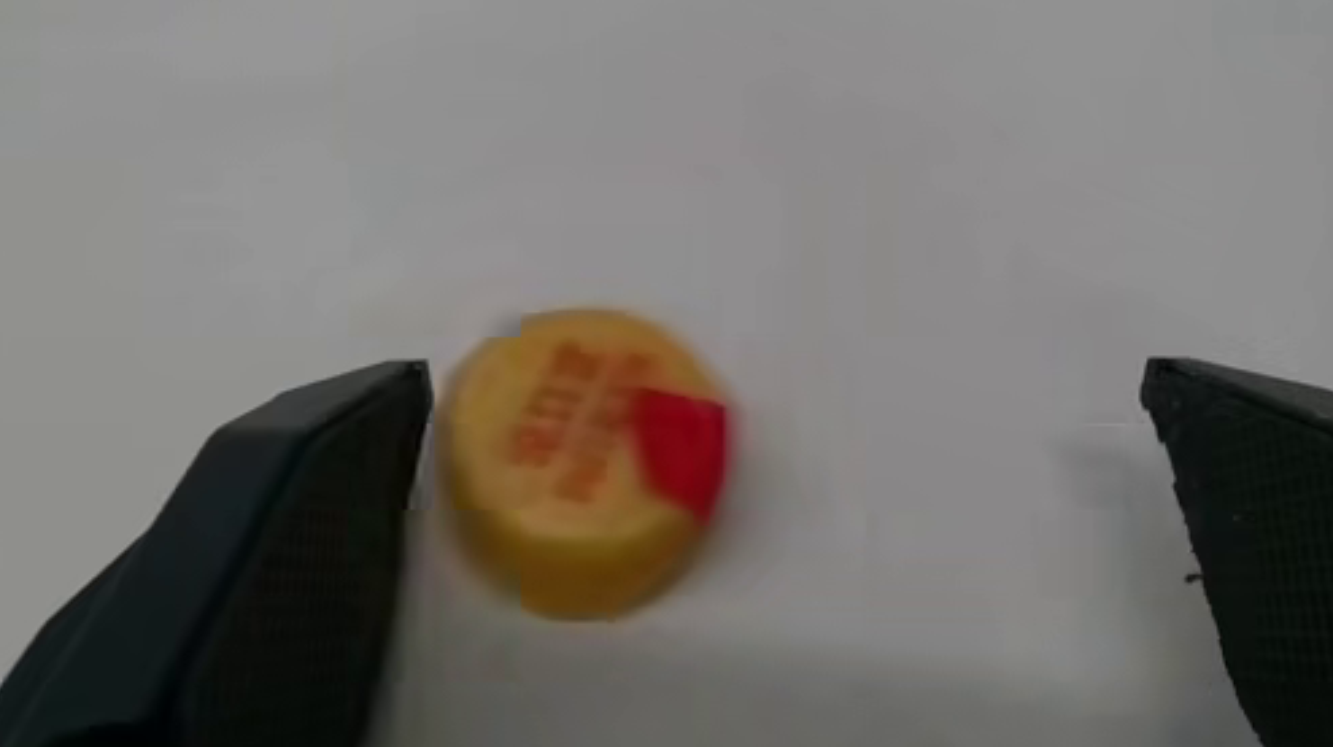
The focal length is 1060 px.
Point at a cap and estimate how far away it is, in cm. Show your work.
Location: (584, 457)
Edges: (584, 308), (584, 618)
Span in pixels = 618 - 308 = 310 px
True span: about 2.9 cm
Depth = focal length * true span / span in pixels = 1060 * 2.9 / 310 = 9.9 cm
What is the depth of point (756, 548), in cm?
10.1
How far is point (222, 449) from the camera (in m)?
0.073
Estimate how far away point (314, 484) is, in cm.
7.3
